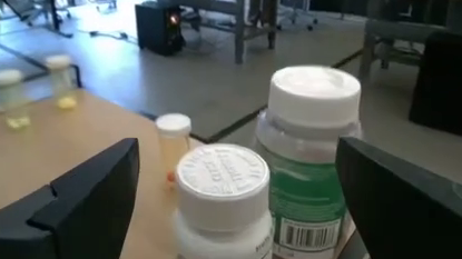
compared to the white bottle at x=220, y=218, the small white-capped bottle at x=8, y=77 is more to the left in this shot.
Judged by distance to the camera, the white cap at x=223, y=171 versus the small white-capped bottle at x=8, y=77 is closer.
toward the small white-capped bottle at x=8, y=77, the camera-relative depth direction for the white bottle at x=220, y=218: farther
